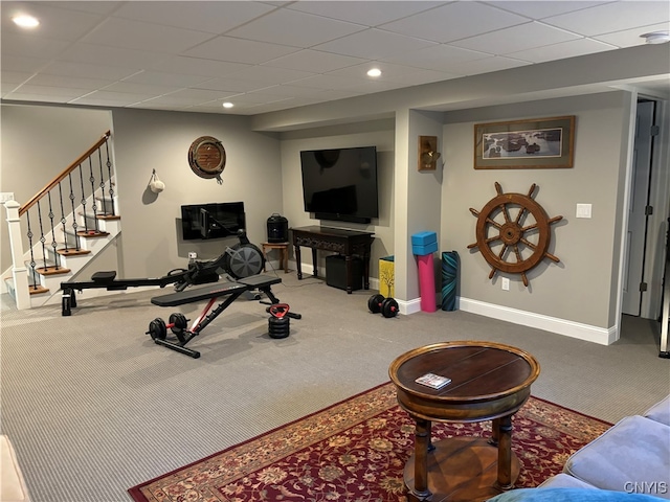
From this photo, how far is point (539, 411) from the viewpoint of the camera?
321cm

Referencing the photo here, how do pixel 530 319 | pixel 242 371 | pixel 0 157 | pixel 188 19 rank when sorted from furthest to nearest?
pixel 0 157, pixel 530 319, pixel 242 371, pixel 188 19

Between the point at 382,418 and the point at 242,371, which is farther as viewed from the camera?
the point at 242,371

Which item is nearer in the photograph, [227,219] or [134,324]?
[134,324]

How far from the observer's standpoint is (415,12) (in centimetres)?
256

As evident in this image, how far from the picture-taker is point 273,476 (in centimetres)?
260

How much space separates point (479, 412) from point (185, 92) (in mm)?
4209

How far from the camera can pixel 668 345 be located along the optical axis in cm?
413

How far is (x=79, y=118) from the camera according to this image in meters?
7.11

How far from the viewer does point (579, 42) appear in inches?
128

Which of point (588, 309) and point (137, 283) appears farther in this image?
point (137, 283)

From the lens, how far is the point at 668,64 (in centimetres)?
332

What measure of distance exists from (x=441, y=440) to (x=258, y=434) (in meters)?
1.08

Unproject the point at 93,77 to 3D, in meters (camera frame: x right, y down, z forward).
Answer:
(-2.01, -1.44, 4.16)

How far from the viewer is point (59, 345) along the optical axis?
461cm

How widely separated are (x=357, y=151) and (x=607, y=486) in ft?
16.6

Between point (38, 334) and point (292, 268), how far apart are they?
12.3 ft

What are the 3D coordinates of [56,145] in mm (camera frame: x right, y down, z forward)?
(-3855, -1454, 6910)

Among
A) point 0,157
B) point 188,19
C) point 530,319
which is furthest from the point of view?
point 0,157

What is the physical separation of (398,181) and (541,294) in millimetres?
1813

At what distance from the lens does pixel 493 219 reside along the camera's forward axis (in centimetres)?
507

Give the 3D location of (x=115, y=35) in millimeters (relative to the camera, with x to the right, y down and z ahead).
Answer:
(-1259, -1241, 2871)

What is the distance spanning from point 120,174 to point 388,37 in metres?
4.47
